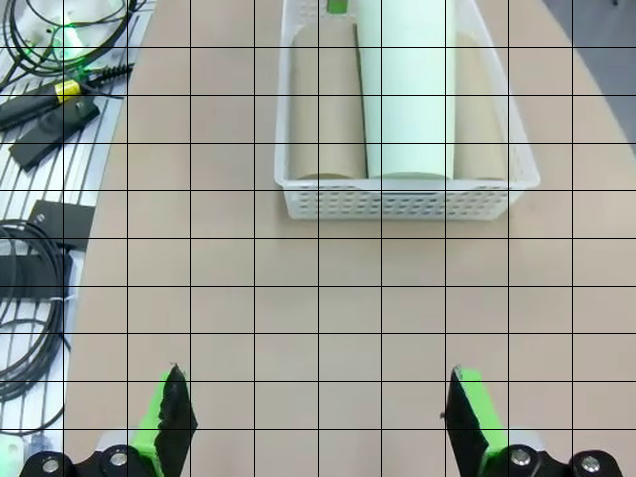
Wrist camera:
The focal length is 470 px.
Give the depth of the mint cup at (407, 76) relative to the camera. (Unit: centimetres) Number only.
33.0
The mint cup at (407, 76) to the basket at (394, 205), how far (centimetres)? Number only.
10.6
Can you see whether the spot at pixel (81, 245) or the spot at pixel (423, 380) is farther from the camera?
spot at pixel (81, 245)
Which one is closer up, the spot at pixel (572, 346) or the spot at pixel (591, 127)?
spot at pixel (572, 346)
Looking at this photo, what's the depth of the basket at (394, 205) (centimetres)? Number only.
38.2
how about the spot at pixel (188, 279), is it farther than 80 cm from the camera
no
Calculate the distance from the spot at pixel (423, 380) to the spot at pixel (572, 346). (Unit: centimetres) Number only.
14.0
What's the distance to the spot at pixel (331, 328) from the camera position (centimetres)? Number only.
36.0
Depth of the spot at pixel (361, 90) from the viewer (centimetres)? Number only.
38.0
